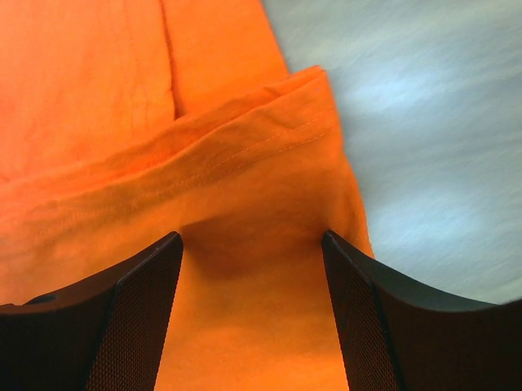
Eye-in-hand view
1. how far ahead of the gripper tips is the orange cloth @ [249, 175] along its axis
The approach depth from the fingertips to the orange cloth @ [249, 175] is about 0.018 metres.
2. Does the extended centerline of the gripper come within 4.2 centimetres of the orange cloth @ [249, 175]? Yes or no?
Yes.
